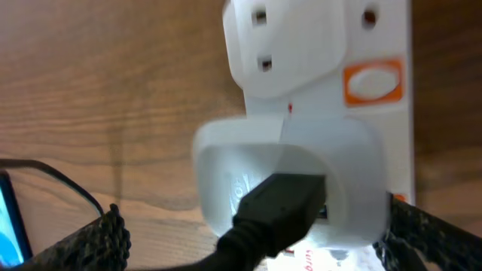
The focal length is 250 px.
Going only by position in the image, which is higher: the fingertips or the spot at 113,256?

the fingertips

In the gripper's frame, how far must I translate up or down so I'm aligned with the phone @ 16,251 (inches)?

down 7 inches

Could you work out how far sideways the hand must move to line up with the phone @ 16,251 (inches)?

left 11 inches

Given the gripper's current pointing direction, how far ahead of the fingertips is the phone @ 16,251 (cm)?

13 centimeters

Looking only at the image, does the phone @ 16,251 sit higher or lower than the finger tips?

lower

